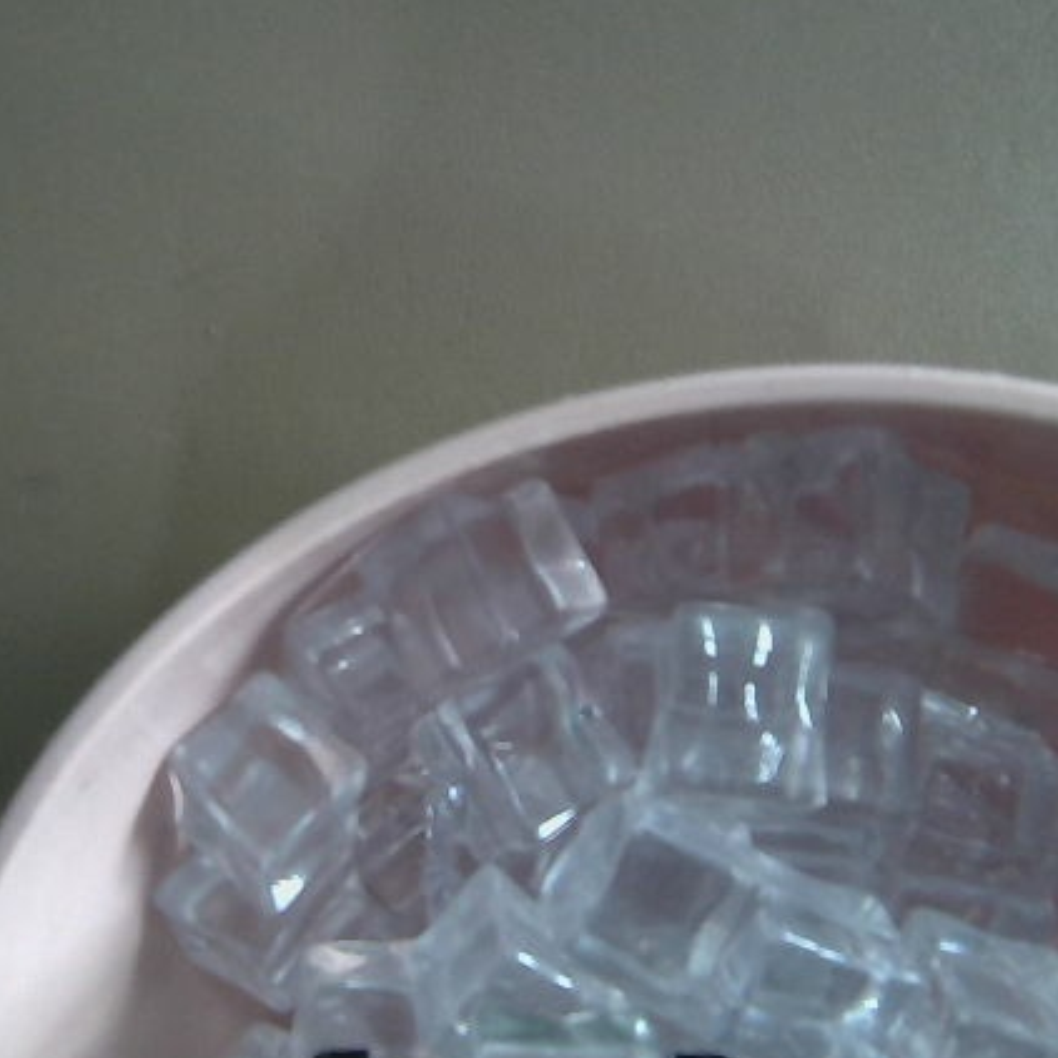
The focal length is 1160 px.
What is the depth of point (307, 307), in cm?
21.5
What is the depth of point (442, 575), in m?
0.159
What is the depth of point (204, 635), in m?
0.128
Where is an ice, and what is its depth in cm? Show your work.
Pixel: (272, 783)
Edges: (204, 723), (332, 864)
Size in the image = sqrt((332 - 204)**2 + (864 - 723)**2) = 190 px
Actual size ~ 2.9 cm
Distance = focal length * actual size / size in the image = 1160 * 2.9 / 190 = 17.7 cm
